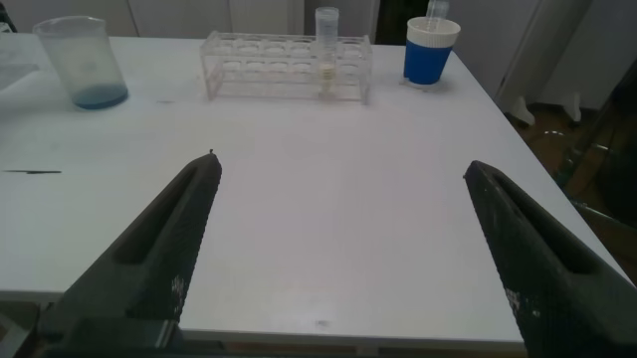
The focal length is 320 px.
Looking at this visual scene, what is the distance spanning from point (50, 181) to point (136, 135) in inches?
4.11

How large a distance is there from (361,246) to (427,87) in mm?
343

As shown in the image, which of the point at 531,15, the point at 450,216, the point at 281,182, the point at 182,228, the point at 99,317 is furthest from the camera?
the point at 531,15

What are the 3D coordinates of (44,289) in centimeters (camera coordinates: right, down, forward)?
(-21.6, 8.6, 25.3)

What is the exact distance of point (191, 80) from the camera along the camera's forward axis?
0.523 m

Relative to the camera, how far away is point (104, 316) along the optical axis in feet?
0.204

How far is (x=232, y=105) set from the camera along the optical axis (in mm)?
467

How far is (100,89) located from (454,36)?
1.656ft

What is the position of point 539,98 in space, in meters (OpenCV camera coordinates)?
(1.274, -0.474, 1.821)

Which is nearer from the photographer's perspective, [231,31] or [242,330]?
[242,330]

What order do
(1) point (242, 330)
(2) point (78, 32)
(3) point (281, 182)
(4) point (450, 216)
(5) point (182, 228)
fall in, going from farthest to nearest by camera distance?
1. (2) point (78, 32)
2. (3) point (281, 182)
3. (4) point (450, 216)
4. (1) point (242, 330)
5. (5) point (182, 228)

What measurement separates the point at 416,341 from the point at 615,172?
150.8cm

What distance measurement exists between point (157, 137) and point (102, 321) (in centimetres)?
38.8

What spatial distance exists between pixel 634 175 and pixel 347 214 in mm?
1445

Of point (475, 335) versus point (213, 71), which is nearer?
point (475, 335)

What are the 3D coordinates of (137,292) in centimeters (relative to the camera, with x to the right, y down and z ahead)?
(-3.8, 2.3, 6.8)

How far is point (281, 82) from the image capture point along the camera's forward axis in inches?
18.54

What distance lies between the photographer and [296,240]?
0.294 meters

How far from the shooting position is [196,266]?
0.272 m

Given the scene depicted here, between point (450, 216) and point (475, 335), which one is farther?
point (450, 216)

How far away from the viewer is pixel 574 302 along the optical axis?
0.070 metres

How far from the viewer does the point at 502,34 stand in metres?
1.409

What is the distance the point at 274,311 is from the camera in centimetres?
24.5
